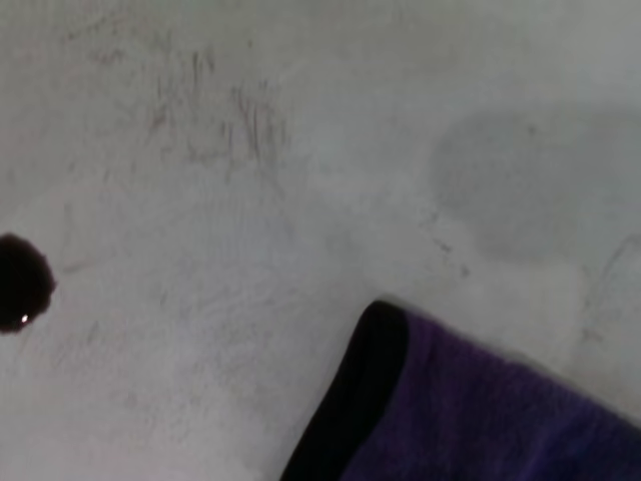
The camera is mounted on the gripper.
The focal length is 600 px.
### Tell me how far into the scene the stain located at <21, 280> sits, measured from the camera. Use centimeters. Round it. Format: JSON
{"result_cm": 19}

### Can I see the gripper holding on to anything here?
no, nothing visible

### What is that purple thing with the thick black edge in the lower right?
a piece of fabric

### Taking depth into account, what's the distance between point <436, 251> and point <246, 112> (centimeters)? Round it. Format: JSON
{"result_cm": 8}

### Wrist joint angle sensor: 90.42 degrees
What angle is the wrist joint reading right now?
90.42 degrees

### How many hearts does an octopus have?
An octopus has three hearts.

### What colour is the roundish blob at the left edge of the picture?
It is very dark, almost black.

